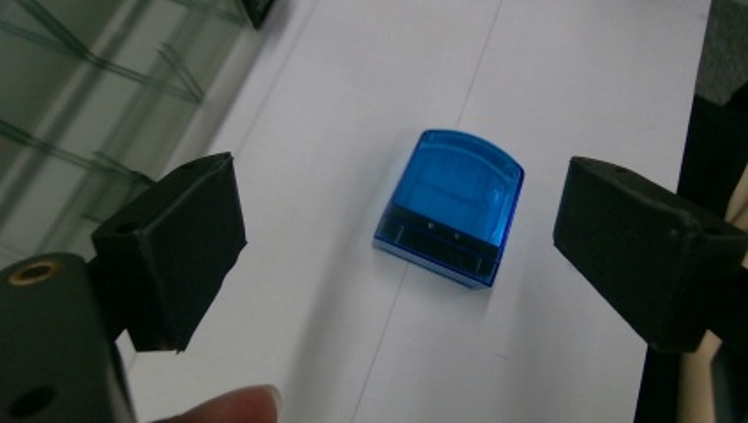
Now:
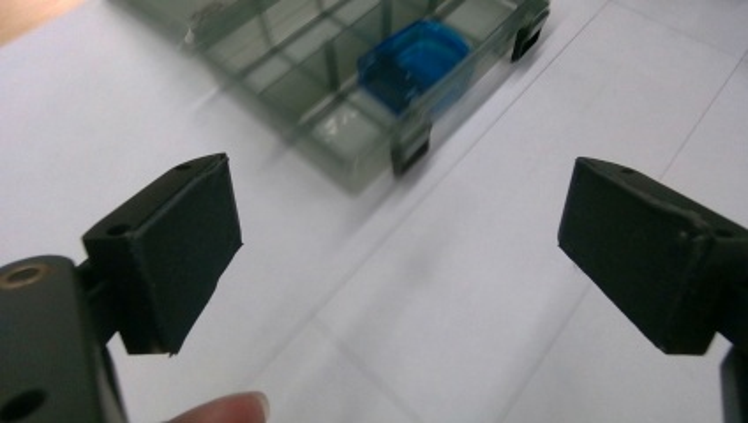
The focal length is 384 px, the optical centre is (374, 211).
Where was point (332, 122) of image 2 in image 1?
[42, 193]
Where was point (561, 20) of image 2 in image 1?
out of view
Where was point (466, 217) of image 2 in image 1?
[243, 266]
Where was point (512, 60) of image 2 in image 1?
[256, 29]
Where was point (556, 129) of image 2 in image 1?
[328, 109]
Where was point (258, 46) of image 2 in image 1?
out of view
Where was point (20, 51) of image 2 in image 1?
out of view
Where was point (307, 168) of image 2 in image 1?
hidden
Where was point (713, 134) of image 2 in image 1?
[501, 61]
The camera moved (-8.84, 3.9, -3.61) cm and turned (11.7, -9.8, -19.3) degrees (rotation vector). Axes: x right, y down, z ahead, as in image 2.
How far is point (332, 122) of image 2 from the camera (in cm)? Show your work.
Match in image 1: (42, 193)
Lens distortion: small
Without the rotation = (42, 193) rotated by (-11.7, 9.8, 19.3) degrees = (154, 183)
Parallax in x = 154 - 332 = -178 px
Pixels from centre = 154 - 374 = -220 px
Depth = (focal length * move right - pixels from centre * move ahead) / parallax = (384 * (-8.84) - (-220) * (-3.61)) / (-178) = (-3394.56 - 794.2) / (-178) = -4188.76 / (-178) = 23.5 cm
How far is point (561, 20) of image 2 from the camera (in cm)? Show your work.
Match in image 1: out of view, so can't triangulate
Depth by eye: about 27.2 cm
